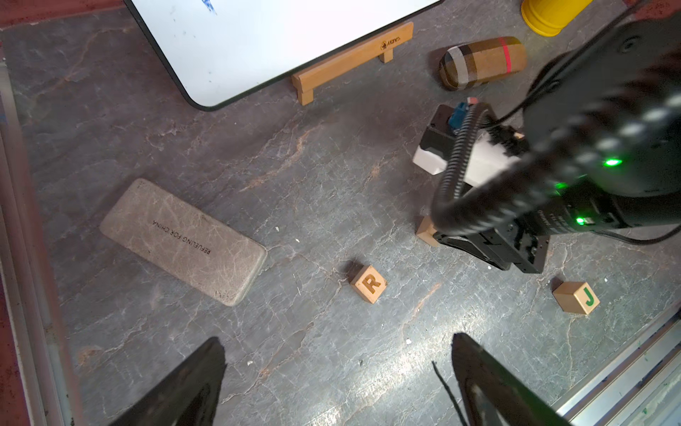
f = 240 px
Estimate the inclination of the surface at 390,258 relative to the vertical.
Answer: Approximately 90 degrees.
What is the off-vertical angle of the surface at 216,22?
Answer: Approximately 23 degrees.
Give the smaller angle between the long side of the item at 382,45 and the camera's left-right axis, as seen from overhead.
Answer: Approximately 33 degrees.
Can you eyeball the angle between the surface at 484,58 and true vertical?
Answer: Approximately 76 degrees.
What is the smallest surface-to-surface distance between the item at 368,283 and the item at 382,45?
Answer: Approximately 217 millimetres.
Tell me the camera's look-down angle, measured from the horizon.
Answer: Approximately 73 degrees.
